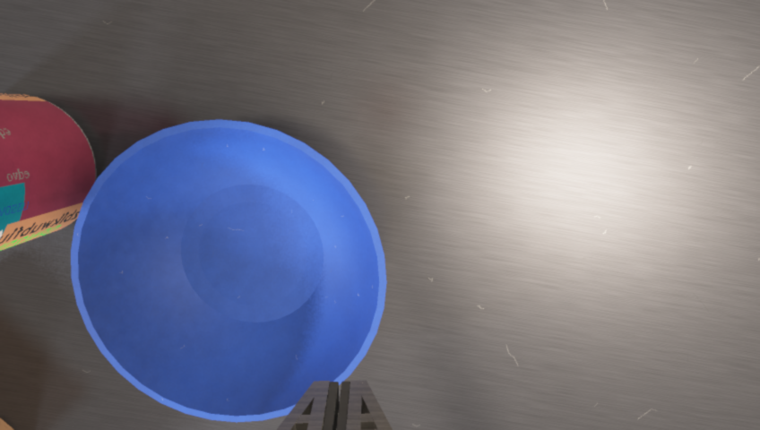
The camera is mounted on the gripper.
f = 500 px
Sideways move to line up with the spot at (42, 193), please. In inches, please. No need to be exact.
left by 5
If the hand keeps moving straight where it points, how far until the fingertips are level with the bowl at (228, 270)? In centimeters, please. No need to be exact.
11
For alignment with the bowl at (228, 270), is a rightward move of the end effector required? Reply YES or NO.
NO.
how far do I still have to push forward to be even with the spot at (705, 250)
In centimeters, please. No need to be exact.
11
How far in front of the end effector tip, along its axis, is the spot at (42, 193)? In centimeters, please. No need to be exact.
7
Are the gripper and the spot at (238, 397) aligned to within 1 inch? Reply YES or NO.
NO.
